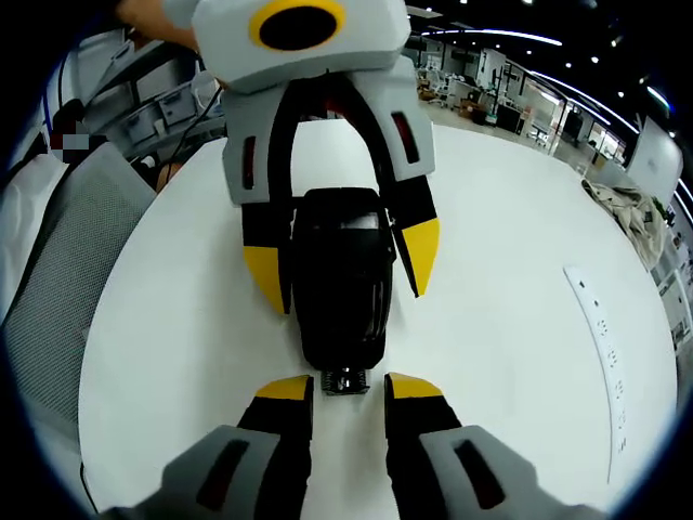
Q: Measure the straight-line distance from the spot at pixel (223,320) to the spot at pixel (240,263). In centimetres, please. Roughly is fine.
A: About 5 centimetres, straight-line.
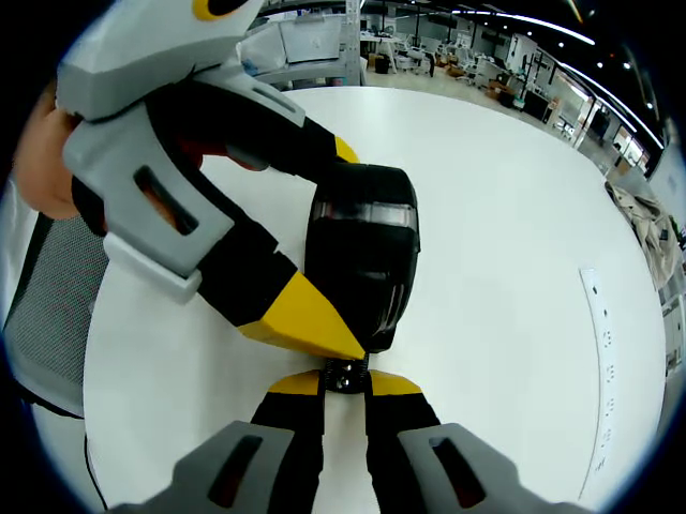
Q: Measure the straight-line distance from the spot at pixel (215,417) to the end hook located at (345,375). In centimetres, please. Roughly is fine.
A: About 10 centimetres, straight-line.
